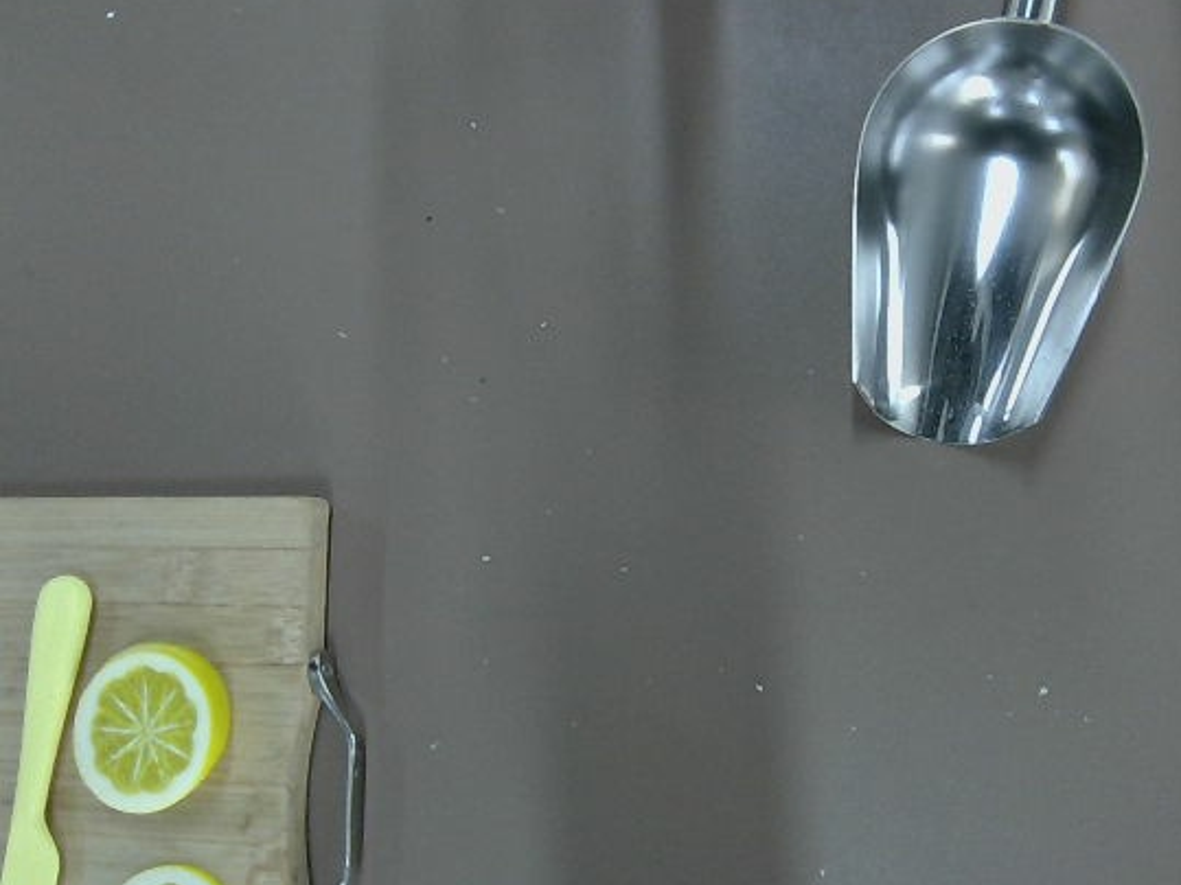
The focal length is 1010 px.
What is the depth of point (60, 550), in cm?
40.7
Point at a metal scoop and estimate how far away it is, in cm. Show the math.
Location: (1000, 156)
Endpoints: (865, 123), (1127, 218)
Size in pixels = √((1127 − 865)² + (218 − 123)²) = 279 px
True size ≈ 9.6 cm
Distance = focal length × true size ÷ size in pixels = 1010 × 9.6 ÷ 279 = 34.8 cm
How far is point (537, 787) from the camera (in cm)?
38.6
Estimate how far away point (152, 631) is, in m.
0.40
